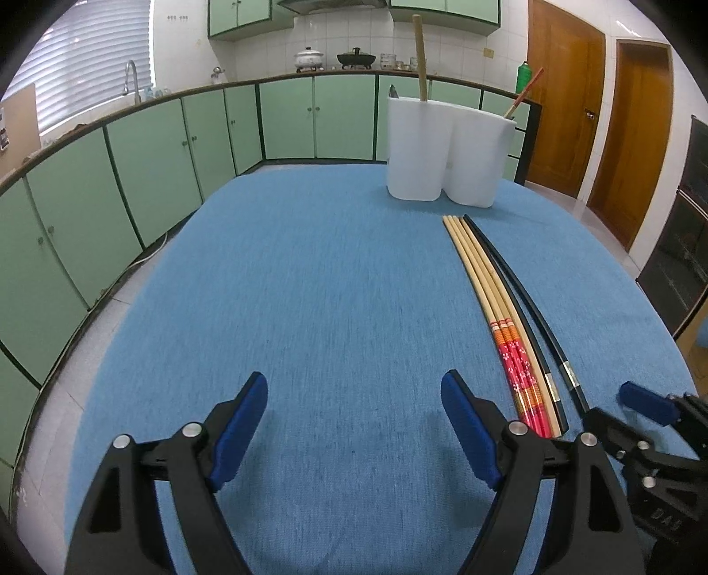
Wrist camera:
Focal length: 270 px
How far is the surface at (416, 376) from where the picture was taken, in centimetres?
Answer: 14.7 centimetres.
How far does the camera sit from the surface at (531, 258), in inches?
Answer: 9.2 inches.
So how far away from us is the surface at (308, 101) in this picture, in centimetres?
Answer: 160.3 centimetres.
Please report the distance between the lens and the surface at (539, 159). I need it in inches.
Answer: 73.8 inches.
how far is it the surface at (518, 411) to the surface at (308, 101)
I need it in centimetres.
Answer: 217.8 centimetres.
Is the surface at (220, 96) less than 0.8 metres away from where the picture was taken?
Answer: No.
